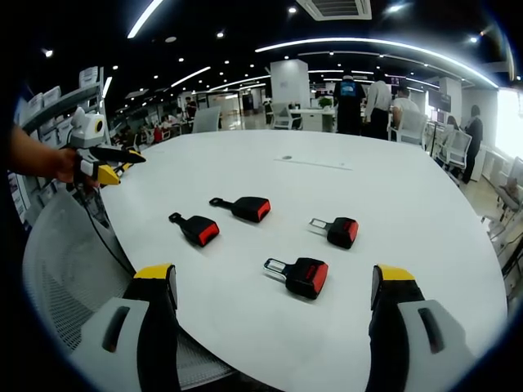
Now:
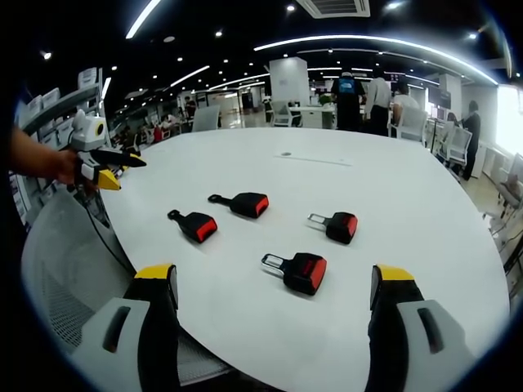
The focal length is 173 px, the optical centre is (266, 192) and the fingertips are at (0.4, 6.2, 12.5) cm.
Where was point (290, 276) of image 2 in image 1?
[292, 281]
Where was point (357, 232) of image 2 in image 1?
[358, 237]
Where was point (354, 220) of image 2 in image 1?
[355, 226]
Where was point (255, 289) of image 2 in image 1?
[257, 293]
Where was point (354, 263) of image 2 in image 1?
[354, 268]
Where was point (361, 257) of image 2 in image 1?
[362, 262]
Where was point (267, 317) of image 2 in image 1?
[269, 320]
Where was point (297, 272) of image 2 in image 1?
[299, 276]
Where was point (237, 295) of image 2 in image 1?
[239, 298]
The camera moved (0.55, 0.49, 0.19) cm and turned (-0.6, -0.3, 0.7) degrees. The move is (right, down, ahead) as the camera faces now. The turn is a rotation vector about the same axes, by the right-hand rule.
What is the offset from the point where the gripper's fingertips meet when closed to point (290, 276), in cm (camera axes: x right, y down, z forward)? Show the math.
In image 1: (292, 281)
Lens distortion: small
Corrected for the turn = (292, 281) rotated by (0.6, 0.3, -0.7) degrees = (294, 278)
Disparity in x = 294 - 290 = 4 px, too small to triangulate
Depth by eye ≈ 19.5 cm
Right of the camera ≈ 2.9 cm
Down from the camera ≈ 10.4 cm
From the fingertips = (right, down, depth) - fingertips = (2.9, 10.4, 19.5) - (0.4, 6.2, 12.5) = (2.5, 4.2, 7.0) cm
Between the fingers? no
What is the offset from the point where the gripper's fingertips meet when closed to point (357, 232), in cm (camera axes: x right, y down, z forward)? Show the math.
In image 1: (358, 237)
Lens distortion: too large to triangulate
Depth by eye ≈ 27.2 cm
Right of the camera ≈ 16.1 cm
Down from the camera ≈ 7.0 cm
From the fingertips = (right, down, depth) - fingertips = (16.1, 7.0, 27.2) - (0.4, 6.2, 12.5) = (15.7, 0.8, 14.7) cm
Between the fingers? no
